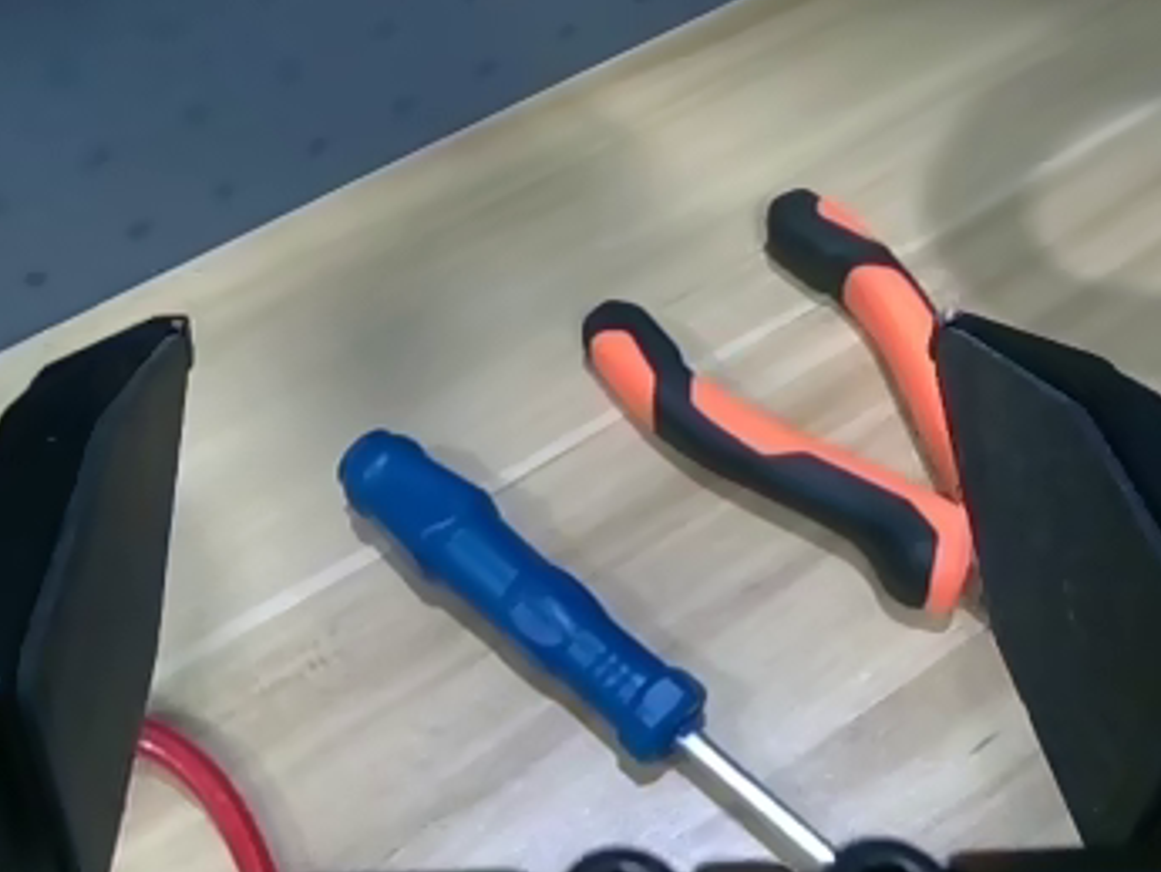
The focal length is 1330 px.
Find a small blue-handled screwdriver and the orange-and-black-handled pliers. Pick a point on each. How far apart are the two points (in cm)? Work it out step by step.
Small blue-handled screwdriver: at (442, 516), depth ~ 25.9 cm
Orange-and-black-handled pliers: at (890, 516), depth ~ 25.7 cm
Offset in the image plane ~ 8.7 cm
Depth offset = 25.9 - 25.7 = 0.2 cm
Distance = sqrt(offset in the image plane**2 + depth offset**2) = sqrt(8.7**2 + 0.2**2) = 8.7 cm
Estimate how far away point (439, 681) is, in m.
0.26
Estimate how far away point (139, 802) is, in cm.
24.7
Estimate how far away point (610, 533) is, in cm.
27.6
